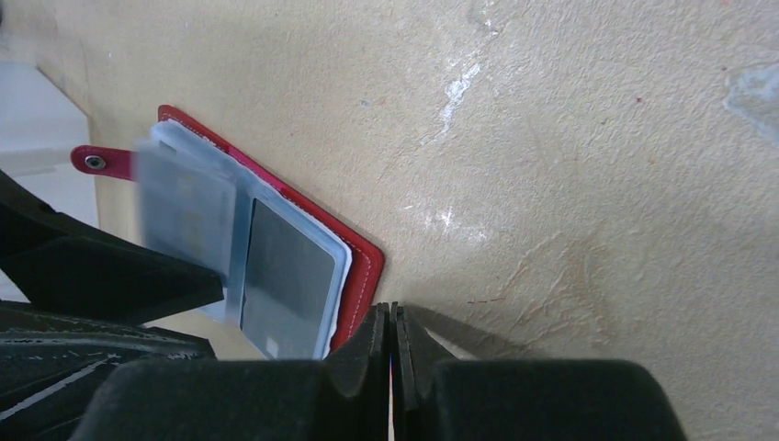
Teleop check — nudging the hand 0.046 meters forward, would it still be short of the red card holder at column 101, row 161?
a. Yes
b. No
a
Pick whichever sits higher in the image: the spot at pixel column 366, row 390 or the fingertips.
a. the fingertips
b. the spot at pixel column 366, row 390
a
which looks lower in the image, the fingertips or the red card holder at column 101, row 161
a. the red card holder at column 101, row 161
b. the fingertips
b
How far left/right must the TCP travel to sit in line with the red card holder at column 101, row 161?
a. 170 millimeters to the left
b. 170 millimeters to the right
a
